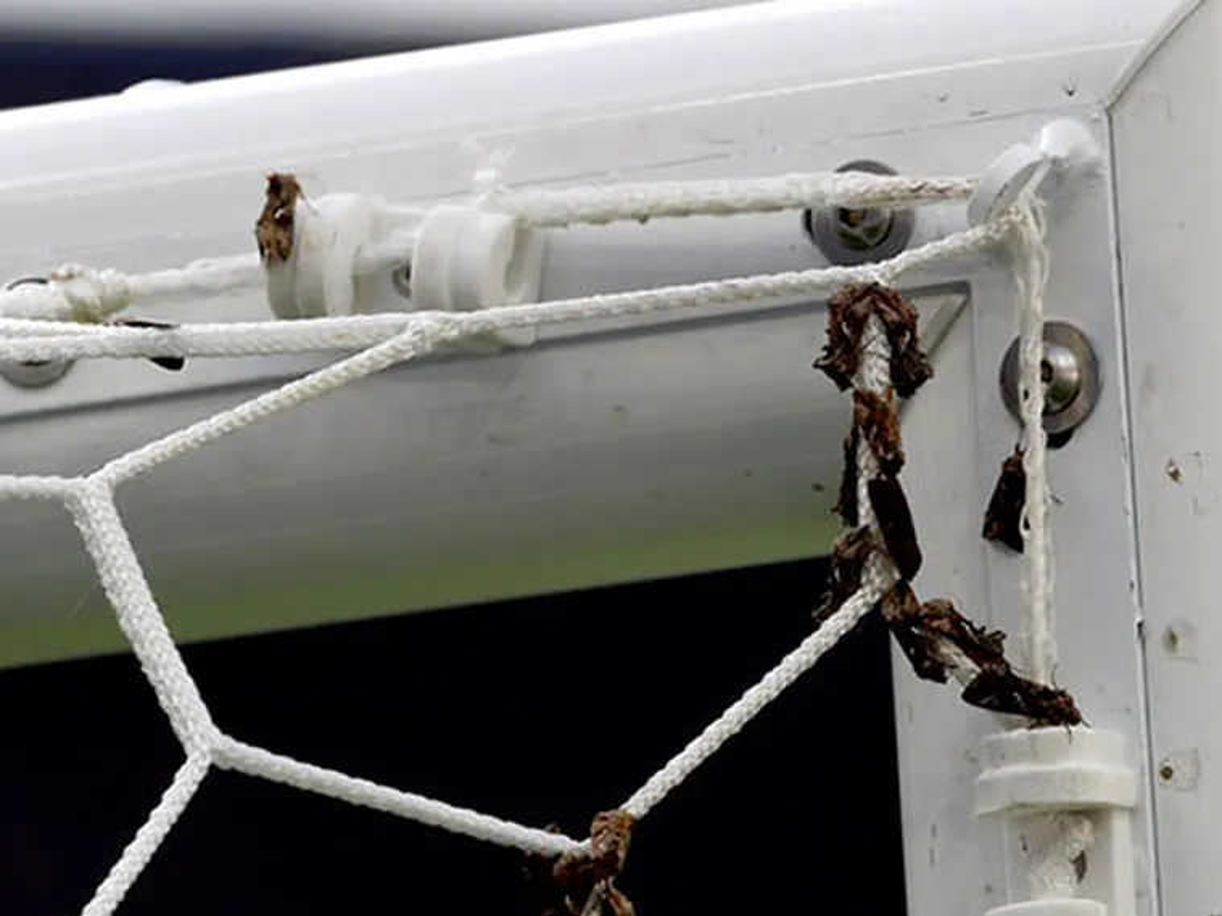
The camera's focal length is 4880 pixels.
The picture puts the screw head near <1058, 380> at a depth of eighty-eight centimetres.
The camera depth at point <1052, 549> is eighty-nine centimetres.
Measured from the camera, the white plastic clip on crossbar near <404, 261> is ninety-five centimetres away.
